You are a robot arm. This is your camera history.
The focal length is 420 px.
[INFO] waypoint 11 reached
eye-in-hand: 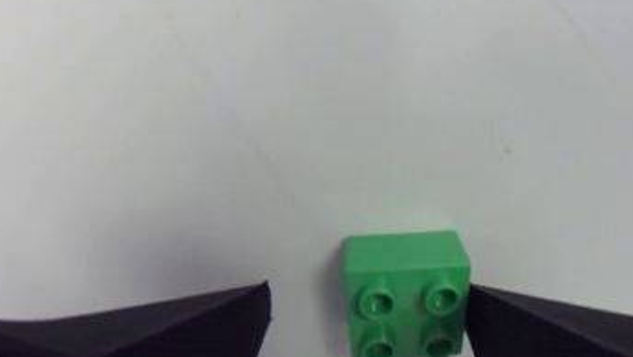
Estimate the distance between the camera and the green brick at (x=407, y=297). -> 3.8 inches
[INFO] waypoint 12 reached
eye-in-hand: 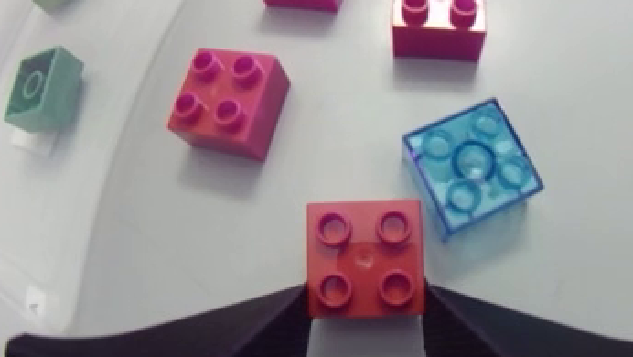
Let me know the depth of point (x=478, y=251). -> 4.8 inches
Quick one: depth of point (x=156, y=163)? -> 6.1 inches
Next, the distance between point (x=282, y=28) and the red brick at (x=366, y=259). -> 3.9 inches
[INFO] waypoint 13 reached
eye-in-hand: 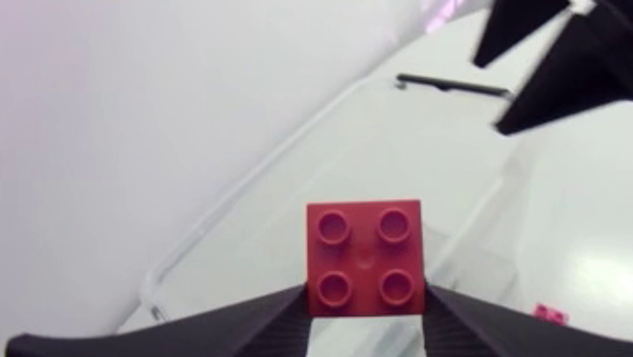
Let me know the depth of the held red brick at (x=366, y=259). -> 4.0 inches
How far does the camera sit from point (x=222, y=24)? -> 22.3 inches
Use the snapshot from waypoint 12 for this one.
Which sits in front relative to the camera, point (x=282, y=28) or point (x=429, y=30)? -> point (x=429, y=30)
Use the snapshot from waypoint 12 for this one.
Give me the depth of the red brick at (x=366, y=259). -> 4.1 inches
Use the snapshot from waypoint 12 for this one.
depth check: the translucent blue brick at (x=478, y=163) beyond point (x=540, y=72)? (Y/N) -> N
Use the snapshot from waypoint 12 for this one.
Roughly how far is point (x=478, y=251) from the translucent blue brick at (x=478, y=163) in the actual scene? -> 1.2 inches
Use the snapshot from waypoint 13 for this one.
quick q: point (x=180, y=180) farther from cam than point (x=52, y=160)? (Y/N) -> Y
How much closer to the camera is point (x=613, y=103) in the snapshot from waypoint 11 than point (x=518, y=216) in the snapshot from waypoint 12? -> 1.0 inches
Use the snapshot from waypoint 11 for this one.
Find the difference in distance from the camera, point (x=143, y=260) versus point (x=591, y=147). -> 1.0 inches
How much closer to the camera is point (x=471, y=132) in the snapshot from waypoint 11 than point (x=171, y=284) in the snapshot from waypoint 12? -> 1.4 inches
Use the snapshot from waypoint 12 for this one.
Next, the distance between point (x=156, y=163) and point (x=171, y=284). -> 1.8 inches
